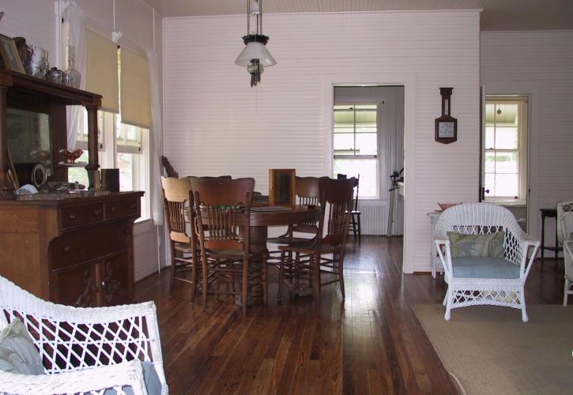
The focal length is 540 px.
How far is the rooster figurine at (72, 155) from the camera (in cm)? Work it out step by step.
Edges: (58, 153), (83, 153)
True size ≈ 16.8 cm
Size in pixels = 83 − 58 = 25 px
Distance from the camera = focal length × true size / size in pixels = 540 × 16.8 / 25 = 362.9 cm
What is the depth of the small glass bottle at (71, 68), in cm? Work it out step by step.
Edges: (72, 45), (72, 87)
True size ≈ 28.1 cm
Size in pixels = 87 − 45 = 42 px
Distance from the camera = focal length × true size / size in pixels = 540 × 28.1 / 42 = 361.3 cm
